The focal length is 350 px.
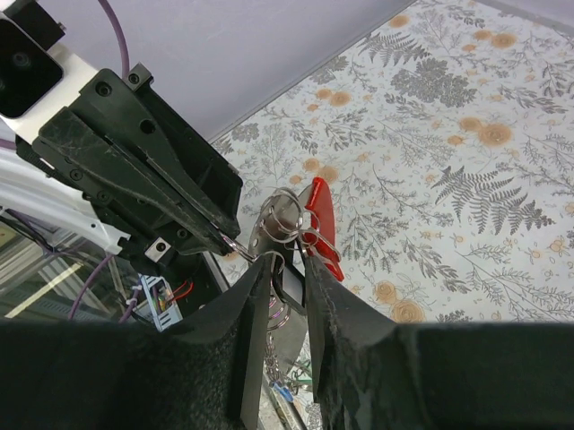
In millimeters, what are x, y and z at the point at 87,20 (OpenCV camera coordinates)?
(-320, -315, 548)

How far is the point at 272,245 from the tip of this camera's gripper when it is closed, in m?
0.022

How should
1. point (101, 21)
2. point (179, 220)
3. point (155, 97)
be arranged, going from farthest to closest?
point (101, 21)
point (155, 97)
point (179, 220)

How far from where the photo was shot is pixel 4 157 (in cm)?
32.4

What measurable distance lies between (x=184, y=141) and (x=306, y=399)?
36.0 cm

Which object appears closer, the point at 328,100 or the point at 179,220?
the point at 179,220

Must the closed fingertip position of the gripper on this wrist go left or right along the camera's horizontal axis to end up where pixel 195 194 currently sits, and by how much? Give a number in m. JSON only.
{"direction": "left", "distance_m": 0.043}

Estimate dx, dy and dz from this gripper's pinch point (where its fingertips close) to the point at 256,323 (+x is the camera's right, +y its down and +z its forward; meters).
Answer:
(-0.007, 0.005, -0.070)

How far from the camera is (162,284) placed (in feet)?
1.942

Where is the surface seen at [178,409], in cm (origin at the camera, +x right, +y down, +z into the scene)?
(-1.2, 2.1, 3.8)

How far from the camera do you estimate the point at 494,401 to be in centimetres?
3.0

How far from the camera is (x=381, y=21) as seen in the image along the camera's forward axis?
76.1 cm

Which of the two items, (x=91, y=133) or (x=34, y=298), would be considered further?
(x=34, y=298)

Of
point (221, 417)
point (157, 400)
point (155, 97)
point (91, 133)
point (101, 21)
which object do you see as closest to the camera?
point (157, 400)

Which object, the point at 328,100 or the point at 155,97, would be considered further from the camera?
the point at 328,100

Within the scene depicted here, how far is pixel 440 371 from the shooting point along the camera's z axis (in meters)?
0.031

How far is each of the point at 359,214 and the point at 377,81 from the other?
0.960 feet

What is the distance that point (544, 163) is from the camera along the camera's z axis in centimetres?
48.5

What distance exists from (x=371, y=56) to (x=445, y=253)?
0.447m

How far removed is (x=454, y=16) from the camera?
27.22 inches

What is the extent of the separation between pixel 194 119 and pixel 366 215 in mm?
442

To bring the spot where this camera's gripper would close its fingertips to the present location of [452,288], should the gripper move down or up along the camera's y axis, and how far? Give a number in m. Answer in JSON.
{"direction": "down", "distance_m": 0.070}

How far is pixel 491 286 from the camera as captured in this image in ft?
1.408

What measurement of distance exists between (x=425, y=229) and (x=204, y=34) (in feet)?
1.726

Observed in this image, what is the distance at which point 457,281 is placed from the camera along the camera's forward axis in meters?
0.444

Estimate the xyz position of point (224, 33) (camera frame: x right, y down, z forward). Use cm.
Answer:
(-12.5, -35.5, 66.6)

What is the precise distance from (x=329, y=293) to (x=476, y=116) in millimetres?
571
